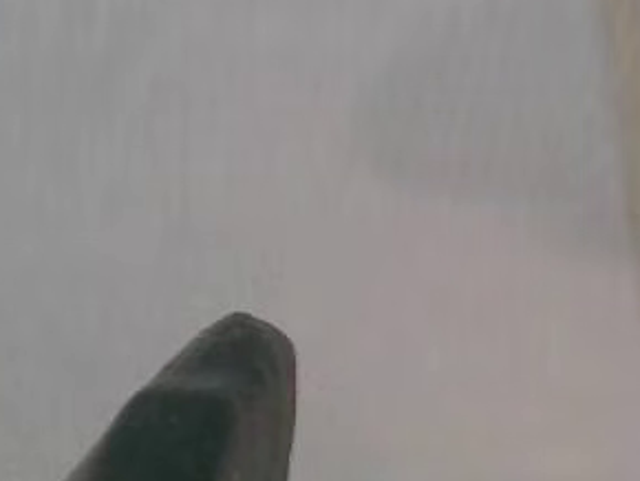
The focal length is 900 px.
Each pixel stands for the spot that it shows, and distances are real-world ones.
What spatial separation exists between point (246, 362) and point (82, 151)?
0.10m

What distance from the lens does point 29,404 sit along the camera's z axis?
22.9cm

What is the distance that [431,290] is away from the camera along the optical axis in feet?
0.54

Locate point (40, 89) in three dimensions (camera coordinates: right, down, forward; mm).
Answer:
(-48, -26, 162)

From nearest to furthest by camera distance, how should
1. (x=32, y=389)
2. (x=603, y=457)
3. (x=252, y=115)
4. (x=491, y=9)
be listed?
(x=491, y=9), (x=252, y=115), (x=603, y=457), (x=32, y=389)

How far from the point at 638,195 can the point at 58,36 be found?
0.320 feet

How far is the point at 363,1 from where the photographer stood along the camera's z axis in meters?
0.13

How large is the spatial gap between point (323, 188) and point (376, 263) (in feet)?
0.06

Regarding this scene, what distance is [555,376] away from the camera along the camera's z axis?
6.66 inches

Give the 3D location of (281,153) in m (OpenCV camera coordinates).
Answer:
(-0.006, -0.015, 0.155)

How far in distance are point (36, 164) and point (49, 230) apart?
16mm

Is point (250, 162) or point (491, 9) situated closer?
point (491, 9)

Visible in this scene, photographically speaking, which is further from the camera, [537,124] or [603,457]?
[603,457]

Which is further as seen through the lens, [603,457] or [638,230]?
[603,457]

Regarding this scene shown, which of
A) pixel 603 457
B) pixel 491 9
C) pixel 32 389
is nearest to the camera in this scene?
pixel 491 9

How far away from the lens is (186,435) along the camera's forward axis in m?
0.07

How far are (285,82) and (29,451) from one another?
0.482 feet

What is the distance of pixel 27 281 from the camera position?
0.648ft

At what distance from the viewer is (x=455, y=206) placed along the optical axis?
0.15m

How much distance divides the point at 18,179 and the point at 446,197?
83 millimetres

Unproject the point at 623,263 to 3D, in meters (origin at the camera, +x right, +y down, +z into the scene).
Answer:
(0.052, 0.004, 0.148)

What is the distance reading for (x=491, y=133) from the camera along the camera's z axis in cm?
14.1

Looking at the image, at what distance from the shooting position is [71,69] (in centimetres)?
15.8
